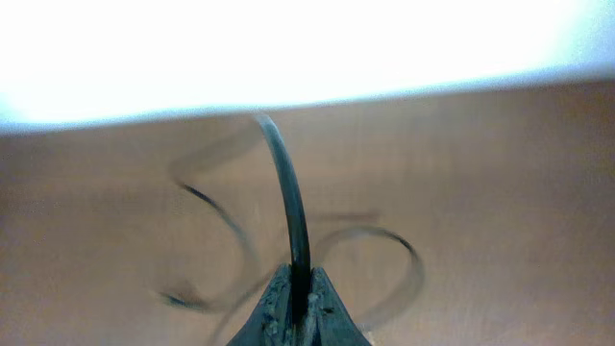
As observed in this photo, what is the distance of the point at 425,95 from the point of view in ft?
1.672

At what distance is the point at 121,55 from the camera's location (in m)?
0.448

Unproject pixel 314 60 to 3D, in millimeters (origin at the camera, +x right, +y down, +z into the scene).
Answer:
(14, -160, 448)

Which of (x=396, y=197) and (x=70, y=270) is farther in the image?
(x=70, y=270)

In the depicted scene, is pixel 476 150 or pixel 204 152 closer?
pixel 476 150

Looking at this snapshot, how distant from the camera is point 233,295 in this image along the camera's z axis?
436 millimetres

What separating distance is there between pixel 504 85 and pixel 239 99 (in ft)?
1.408

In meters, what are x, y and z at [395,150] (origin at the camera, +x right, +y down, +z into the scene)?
(0.139, -0.033, 0.480)

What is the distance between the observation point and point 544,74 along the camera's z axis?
0.463 m

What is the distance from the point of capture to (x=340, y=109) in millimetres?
528

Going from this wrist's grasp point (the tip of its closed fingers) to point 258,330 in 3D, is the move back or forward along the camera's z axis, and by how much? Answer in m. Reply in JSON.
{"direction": "back", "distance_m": 0.034}

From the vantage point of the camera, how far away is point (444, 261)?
0.404 metres

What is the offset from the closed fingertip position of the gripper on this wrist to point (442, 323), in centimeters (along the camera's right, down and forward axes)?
(16.7, 15.0, 28.1)

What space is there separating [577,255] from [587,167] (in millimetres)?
125

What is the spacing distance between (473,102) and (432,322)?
0.332m

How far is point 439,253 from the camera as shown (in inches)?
16.11

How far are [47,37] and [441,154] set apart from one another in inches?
22.82

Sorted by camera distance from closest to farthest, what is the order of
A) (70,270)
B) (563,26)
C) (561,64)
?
(563,26), (561,64), (70,270)

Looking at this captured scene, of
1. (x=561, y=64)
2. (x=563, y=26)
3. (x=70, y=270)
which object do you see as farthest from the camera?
(x=70, y=270)

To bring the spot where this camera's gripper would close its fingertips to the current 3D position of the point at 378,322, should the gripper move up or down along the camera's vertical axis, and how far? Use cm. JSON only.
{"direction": "down", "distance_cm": 15.5}

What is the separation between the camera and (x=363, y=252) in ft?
1.402

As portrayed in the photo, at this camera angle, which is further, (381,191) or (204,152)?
(204,152)

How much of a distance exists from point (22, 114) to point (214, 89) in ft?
1.319

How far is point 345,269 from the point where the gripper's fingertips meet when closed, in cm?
34.7

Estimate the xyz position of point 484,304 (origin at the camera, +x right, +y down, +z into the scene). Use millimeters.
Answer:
(219, 162, 377)

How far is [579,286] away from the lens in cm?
36.6

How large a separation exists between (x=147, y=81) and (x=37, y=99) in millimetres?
227
